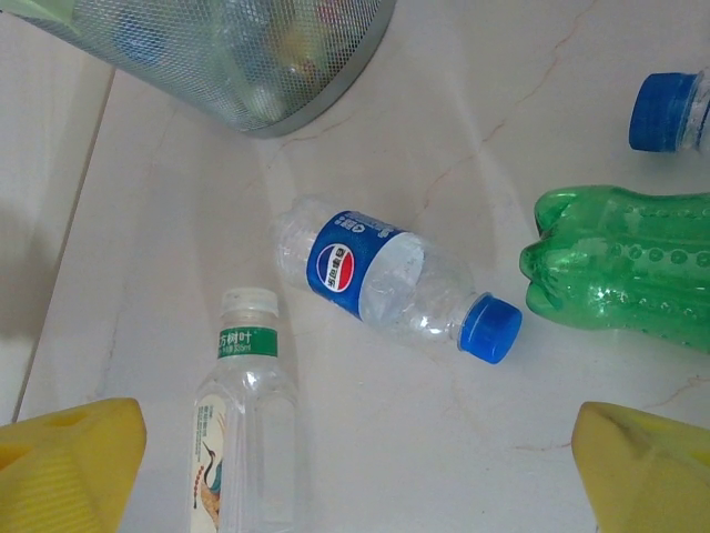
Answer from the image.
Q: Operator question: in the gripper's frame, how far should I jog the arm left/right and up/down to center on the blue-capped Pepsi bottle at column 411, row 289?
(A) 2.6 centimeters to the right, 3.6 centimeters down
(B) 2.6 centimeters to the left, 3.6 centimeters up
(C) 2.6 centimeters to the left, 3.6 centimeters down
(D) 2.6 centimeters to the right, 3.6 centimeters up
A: A
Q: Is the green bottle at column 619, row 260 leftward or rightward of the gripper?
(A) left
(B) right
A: B
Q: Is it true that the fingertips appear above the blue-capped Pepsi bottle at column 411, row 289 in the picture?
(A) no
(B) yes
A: A
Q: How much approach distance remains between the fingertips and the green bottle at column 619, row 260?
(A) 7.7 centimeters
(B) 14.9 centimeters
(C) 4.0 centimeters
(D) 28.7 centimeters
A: A
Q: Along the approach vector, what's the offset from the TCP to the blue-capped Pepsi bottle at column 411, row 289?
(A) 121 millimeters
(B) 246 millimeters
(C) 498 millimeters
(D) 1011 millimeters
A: A
